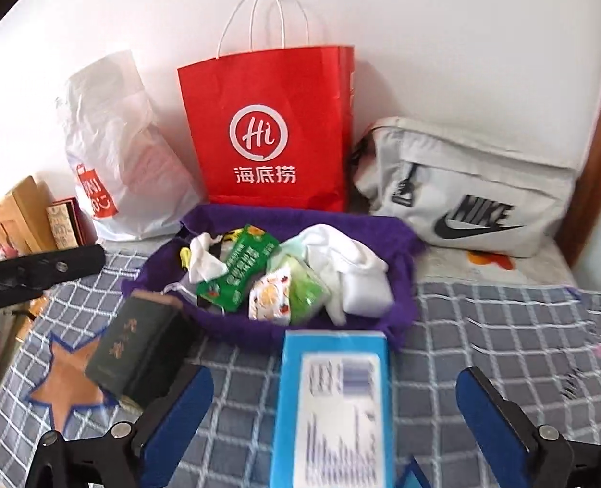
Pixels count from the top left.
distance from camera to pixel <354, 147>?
46.6 centimeters.
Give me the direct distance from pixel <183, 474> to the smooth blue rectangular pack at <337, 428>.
16.2 centimeters.
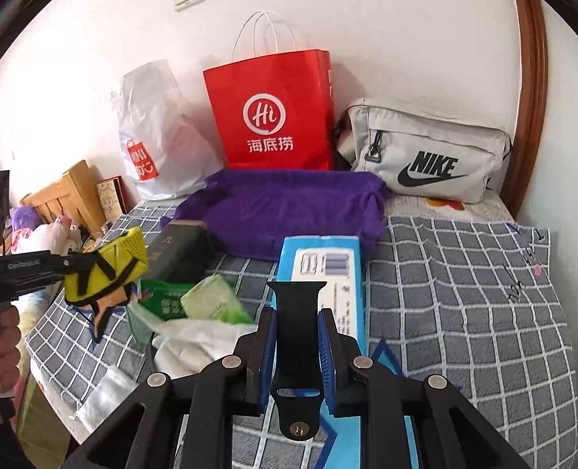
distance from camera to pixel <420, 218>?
37.4 centimeters.
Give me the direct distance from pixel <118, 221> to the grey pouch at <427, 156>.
69.5 centimeters.
